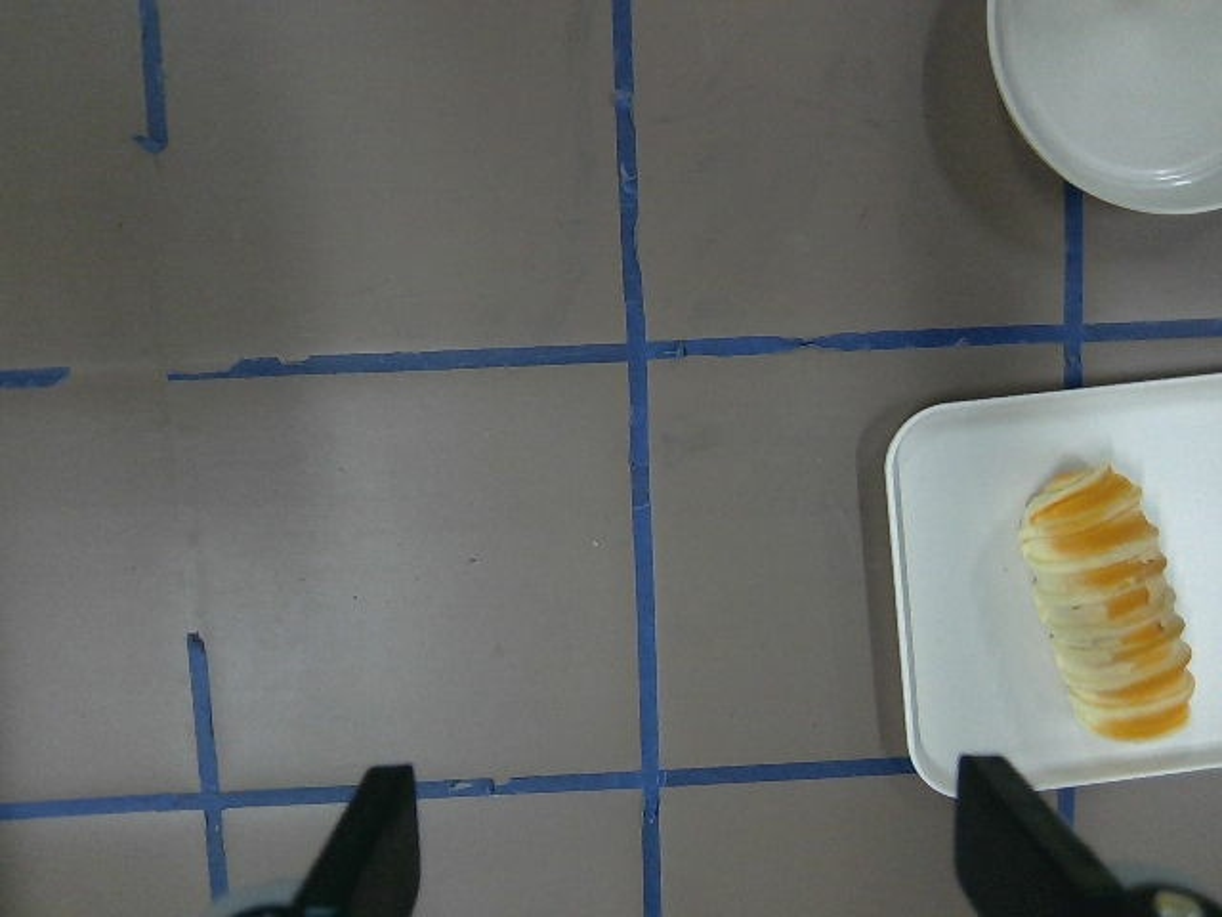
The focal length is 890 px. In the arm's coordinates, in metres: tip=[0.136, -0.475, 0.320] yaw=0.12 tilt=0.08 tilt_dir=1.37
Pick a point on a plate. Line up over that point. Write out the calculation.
Plate: at (969, 463)
Where the gripper would land: (624, 543)
Gap right in the picture ≈ 0.189 m
Gap up in the picture ≈ 0.040 m
Picture right, in the arm's axes = (cos(yaw), sin(yaw)) = (cos(0.12), sin(0.12)) = (0.993, 0.120)
Picture up, in the arm's axes = (-sin(yaw), cos(yaw)) = (-0.120, 0.993)
Move = gap right · picture right + gap up · picture up = 0.189 · (0.993, 0.120) + 0.040 · (-0.120, 0.993) = (0.183, 0.062) m
Goal = tip + move = (0.136, -0.475) + (0.183, 0.062) = (0.319, -0.413) m
Distance to move = √(0.183² + 0.062²) = 0.193 m
Lined up before the move (within 0.02 m)? 0.193 ≥ 0.02, so no
